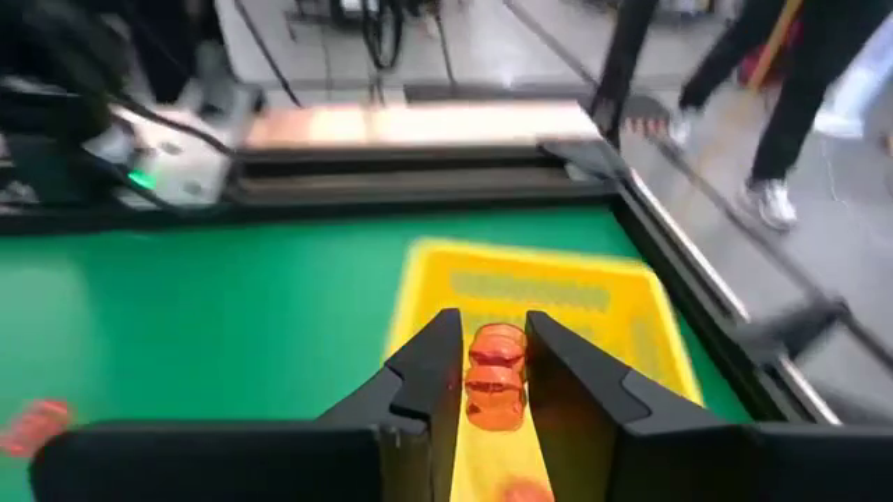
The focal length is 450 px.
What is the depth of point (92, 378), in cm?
21.6
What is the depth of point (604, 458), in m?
0.063
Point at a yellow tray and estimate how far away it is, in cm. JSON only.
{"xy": [613, 314], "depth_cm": 22.5}
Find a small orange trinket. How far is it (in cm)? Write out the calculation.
Location: (491, 375)
Edges: (495, 324), (495, 431)
Apparent size = 431 - 324 = 107 px
True size ~ 2.2 cm
Depth = focal length * true size / apparent size = 450 * 2.2 / 107 = 9.3 cm
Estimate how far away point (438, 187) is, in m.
0.333
